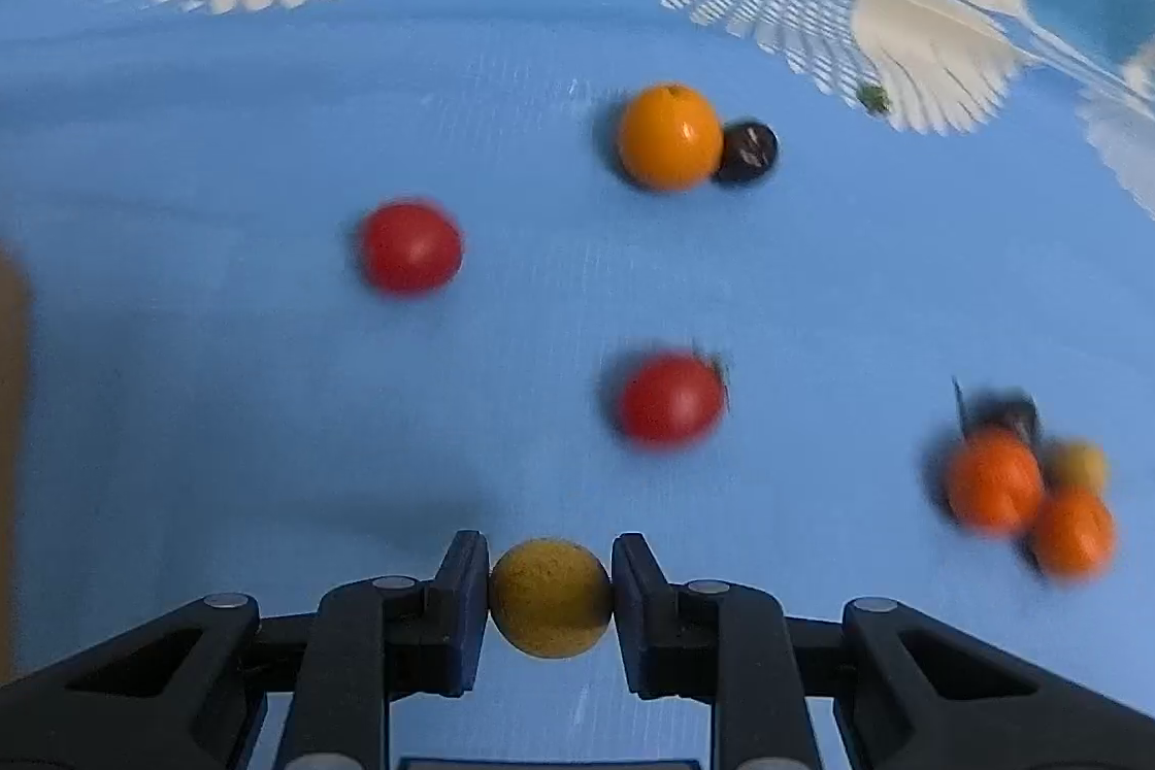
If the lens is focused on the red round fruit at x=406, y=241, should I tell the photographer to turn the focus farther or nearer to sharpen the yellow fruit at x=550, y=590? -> nearer
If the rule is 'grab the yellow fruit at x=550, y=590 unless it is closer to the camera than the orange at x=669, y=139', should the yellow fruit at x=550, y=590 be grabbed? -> no
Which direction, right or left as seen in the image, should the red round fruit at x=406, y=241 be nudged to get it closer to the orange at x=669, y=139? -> right
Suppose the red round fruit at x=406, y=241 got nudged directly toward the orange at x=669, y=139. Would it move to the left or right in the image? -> right
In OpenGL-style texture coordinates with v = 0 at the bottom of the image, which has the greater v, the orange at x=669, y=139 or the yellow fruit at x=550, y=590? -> the orange
